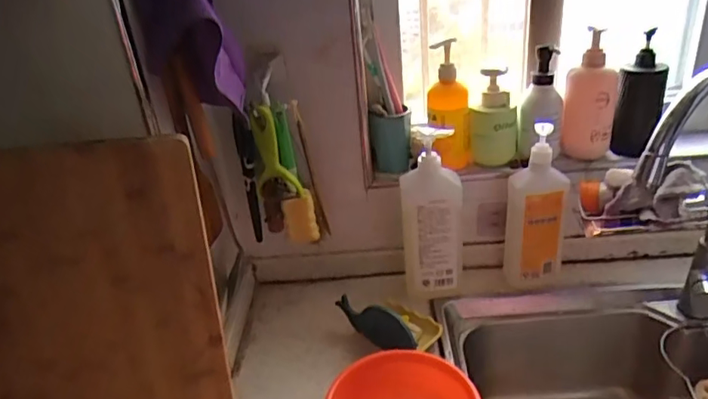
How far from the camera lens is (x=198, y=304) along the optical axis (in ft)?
1.940

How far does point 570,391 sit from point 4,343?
84.0 cm

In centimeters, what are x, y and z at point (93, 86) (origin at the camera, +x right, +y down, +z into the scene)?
(-28.1, -12.2, 59.1)

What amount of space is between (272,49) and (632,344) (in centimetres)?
74.2

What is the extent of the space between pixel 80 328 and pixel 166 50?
327mm

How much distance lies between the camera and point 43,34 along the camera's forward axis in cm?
55.8

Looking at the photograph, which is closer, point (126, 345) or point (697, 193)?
point (126, 345)

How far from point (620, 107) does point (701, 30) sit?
196mm

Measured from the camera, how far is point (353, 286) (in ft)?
3.178

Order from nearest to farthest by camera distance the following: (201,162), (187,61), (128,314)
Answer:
(128,314) → (187,61) → (201,162)

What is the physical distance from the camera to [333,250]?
3.153ft

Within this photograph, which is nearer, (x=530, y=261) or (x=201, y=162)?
(x=201, y=162)

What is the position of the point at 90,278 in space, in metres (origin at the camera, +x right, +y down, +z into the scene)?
(-0.269, 0.081, 0.559)

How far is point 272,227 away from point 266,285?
180 mm

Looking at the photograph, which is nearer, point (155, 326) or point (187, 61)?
point (155, 326)

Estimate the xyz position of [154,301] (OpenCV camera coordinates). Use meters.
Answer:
(-0.211, 0.107, 0.577)

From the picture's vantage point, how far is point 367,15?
815 millimetres

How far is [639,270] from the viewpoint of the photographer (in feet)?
3.140

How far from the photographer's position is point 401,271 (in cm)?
98.1

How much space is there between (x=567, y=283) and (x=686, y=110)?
0.386 m

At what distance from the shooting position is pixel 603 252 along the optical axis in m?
0.961

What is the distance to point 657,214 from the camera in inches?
28.88

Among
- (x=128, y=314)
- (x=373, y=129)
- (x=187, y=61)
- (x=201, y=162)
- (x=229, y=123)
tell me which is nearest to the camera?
(x=128, y=314)
